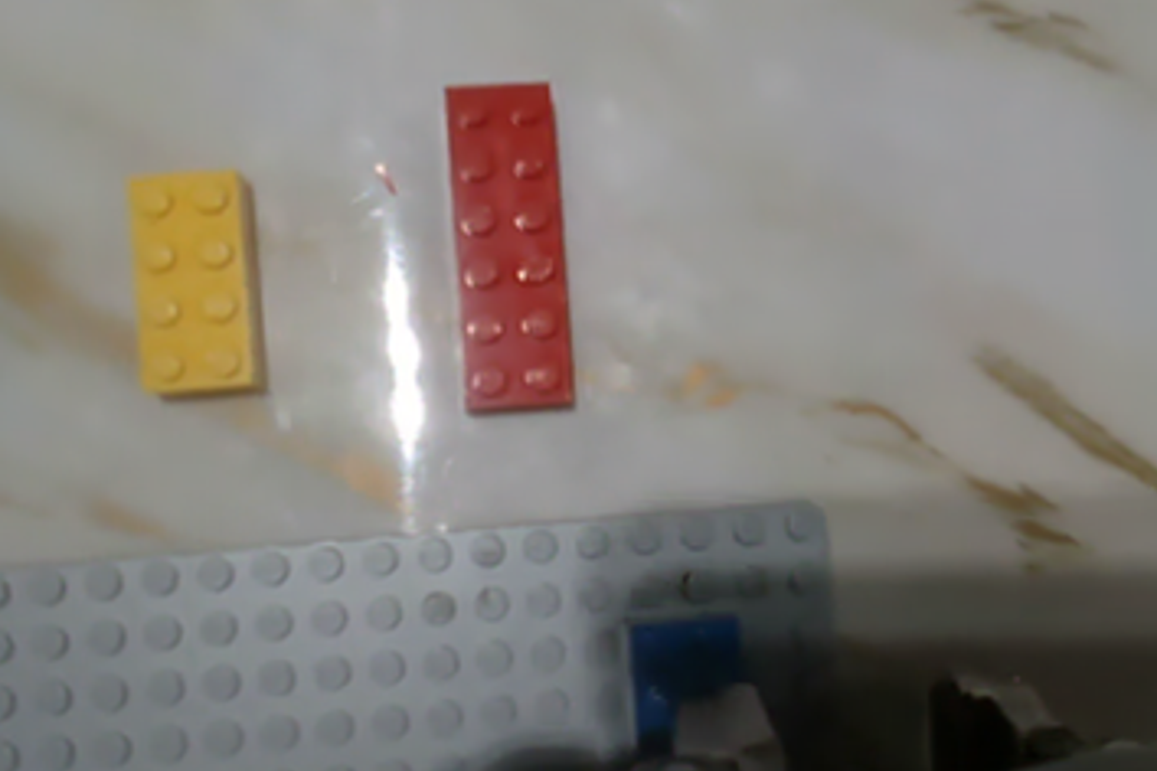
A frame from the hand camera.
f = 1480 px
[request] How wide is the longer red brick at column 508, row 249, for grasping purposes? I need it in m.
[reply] Around 0.016 m
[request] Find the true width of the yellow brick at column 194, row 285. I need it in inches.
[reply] Around 0.7 in
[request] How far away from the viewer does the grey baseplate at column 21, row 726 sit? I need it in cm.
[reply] Around 21.8 cm
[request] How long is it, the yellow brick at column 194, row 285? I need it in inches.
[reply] Around 1.3 in
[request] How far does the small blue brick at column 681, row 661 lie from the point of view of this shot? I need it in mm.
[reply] Around 205 mm
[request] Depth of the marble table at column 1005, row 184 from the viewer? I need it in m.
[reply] Around 0.232 m
